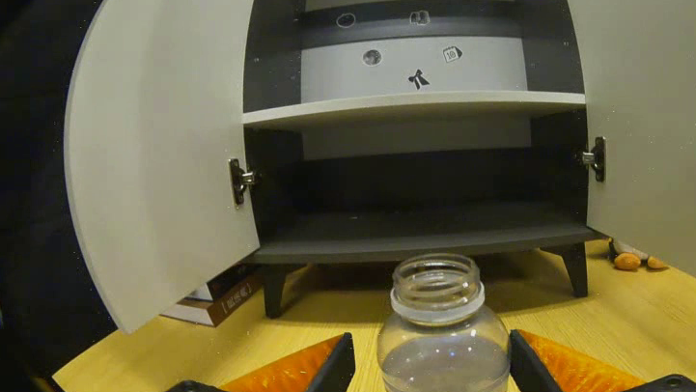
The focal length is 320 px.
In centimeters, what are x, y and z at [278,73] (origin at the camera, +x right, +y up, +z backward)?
(-13.5, 24.0, -50.1)

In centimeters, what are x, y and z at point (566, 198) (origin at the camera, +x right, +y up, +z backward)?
(32.0, -0.3, -37.4)

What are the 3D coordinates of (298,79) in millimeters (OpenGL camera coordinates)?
(-115, 271, -602)

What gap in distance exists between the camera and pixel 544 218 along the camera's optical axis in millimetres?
367

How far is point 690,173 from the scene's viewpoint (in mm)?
129

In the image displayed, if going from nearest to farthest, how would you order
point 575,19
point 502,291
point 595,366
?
1. point 595,366
2. point 575,19
3. point 502,291

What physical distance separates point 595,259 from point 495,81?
45.1cm

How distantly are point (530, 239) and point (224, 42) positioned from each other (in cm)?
46.8

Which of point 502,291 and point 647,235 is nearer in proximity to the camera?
point 647,235

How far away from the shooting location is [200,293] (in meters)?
0.43

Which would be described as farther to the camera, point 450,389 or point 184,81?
point 184,81

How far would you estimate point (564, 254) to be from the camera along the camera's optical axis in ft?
1.09

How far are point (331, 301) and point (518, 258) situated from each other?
0.35m

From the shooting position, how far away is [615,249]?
39.0 cm

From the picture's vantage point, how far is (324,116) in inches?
15.26

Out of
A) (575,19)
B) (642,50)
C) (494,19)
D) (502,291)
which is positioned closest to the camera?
(642,50)

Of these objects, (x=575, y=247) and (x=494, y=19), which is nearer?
(x=575, y=247)

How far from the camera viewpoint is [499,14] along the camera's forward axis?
1.642 feet

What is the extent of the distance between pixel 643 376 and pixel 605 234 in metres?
0.20

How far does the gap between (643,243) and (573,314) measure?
0.16 m

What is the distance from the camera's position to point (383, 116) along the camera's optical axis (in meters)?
0.43

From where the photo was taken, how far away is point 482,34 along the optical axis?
1.703ft

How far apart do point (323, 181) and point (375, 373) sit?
1.384ft
